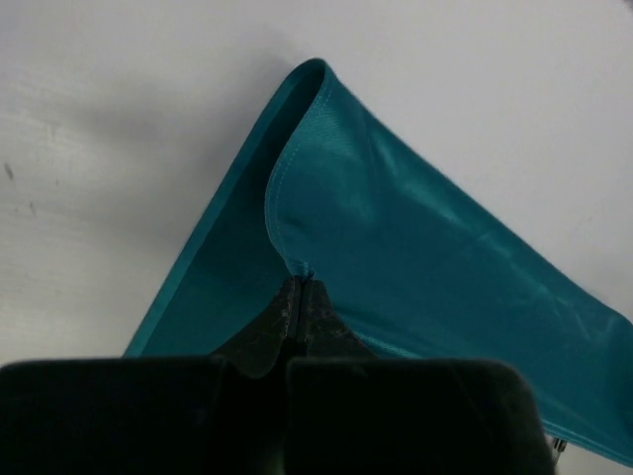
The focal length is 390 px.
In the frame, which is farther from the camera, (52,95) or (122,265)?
(122,265)

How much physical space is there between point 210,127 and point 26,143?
92mm

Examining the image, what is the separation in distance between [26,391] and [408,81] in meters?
0.291

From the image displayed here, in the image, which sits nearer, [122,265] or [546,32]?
[122,265]

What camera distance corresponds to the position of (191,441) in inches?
1.26

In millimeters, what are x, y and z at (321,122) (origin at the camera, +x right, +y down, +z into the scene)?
(2, -76, 244)

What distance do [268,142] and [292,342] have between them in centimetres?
17.7

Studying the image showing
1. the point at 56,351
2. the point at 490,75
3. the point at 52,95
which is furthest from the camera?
the point at 490,75

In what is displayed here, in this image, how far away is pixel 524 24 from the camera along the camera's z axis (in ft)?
1.018

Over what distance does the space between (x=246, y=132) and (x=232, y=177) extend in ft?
0.096

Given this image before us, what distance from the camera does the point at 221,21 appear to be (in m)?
0.216

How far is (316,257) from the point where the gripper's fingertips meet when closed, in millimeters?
115

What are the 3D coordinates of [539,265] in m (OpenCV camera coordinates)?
(0.218, 0.022, 0.380)

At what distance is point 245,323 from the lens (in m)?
0.260

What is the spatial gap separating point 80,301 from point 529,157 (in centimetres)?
37.1

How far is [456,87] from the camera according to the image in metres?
0.297

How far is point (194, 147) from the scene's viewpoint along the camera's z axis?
226 mm

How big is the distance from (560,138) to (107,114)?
37.7 cm

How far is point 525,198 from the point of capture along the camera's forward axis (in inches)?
14.25

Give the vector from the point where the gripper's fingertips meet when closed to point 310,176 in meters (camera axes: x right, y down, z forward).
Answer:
(0.000, -0.059, 0.099)

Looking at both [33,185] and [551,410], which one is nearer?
[33,185]

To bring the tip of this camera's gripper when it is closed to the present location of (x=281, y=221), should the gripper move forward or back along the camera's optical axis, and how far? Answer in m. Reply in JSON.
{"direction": "forward", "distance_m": 0.098}

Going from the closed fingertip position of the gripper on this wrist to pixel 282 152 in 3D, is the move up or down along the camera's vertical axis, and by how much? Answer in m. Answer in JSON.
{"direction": "up", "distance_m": 0.072}

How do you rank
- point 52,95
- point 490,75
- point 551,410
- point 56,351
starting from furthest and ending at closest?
point 551,410
point 490,75
point 56,351
point 52,95

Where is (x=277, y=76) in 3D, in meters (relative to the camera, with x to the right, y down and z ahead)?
(-0.026, -0.102, 0.237)

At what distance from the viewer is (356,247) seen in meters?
0.277

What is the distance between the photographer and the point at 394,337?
0.305 meters
